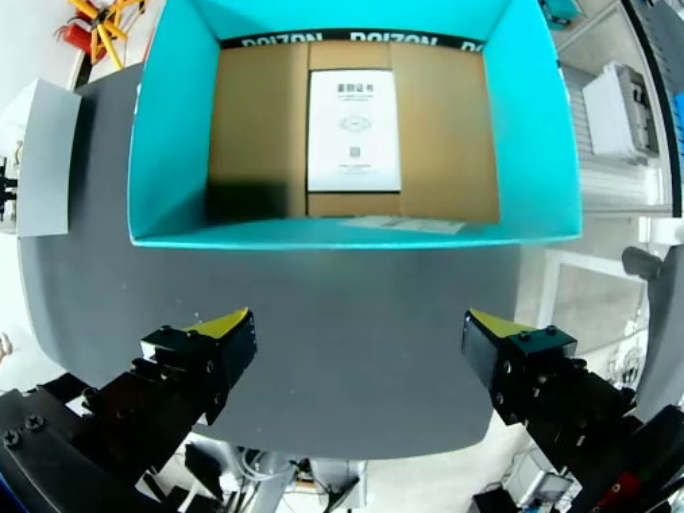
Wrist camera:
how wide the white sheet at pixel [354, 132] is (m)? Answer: 0.111 m
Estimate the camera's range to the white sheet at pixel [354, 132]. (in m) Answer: 0.347 m
